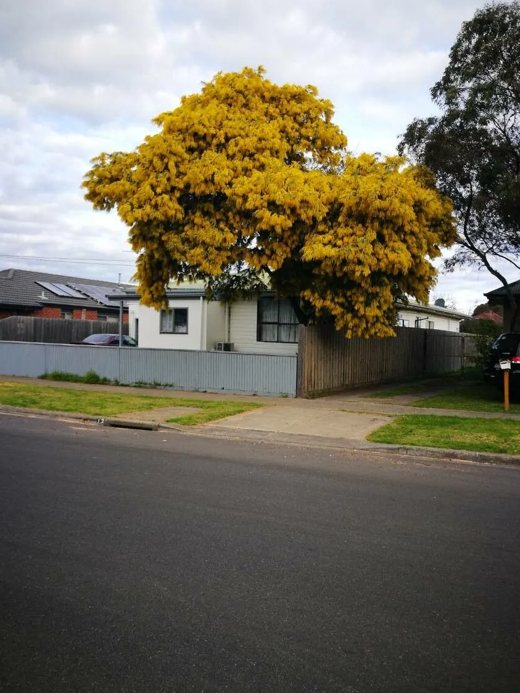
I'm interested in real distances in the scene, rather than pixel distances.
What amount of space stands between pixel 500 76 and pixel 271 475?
44.4 feet

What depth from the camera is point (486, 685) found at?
313 cm

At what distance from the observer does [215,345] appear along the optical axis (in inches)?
942

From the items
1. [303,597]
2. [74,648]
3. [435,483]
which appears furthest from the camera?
[435,483]

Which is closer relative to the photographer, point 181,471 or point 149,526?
point 149,526

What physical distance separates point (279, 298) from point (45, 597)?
1357 cm

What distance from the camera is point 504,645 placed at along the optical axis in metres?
3.54

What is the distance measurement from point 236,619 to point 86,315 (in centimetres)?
3893

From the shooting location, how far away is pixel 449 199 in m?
16.7

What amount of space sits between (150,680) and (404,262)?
12.1 m

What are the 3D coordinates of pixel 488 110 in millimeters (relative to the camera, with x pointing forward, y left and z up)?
(16108, -5953, 6154)

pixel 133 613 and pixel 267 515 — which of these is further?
pixel 267 515

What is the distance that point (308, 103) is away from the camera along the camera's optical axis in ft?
53.4

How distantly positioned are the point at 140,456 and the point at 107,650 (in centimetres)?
544

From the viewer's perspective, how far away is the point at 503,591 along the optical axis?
426cm

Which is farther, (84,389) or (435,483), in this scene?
(84,389)

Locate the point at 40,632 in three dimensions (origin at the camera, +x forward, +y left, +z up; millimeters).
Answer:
(3629, 1269, -1653)

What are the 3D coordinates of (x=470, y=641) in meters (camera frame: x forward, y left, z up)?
(3.57, -1.22, -1.71)

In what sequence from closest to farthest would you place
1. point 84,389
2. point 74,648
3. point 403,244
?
1. point 74,648
2. point 403,244
3. point 84,389

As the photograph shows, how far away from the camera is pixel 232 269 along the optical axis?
61.2 ft

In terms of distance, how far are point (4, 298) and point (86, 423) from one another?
27.7 metres

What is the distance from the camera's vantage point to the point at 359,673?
3230mm

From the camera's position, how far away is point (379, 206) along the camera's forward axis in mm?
13824
